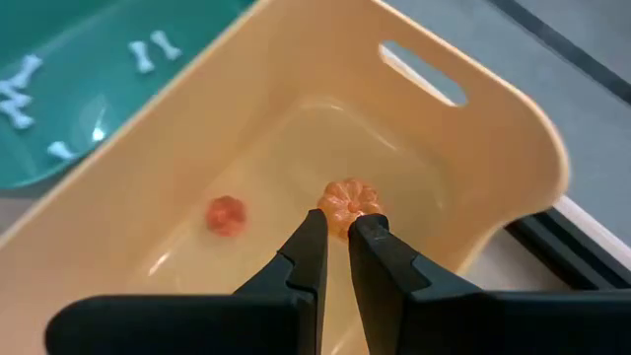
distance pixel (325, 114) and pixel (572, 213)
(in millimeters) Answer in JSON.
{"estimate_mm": 151}
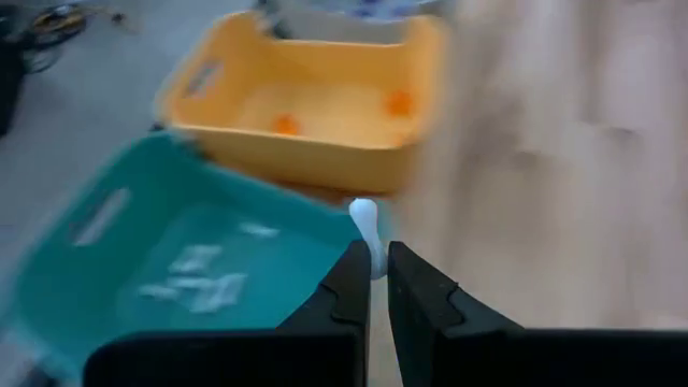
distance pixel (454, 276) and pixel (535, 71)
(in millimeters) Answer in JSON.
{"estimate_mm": 230}
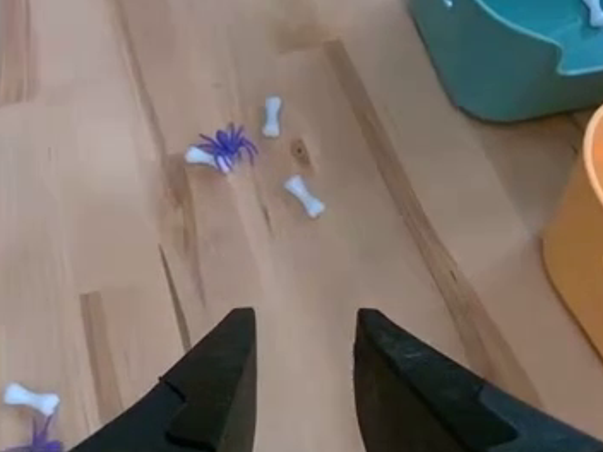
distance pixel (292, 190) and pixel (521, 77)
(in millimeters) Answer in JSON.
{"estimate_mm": 118}
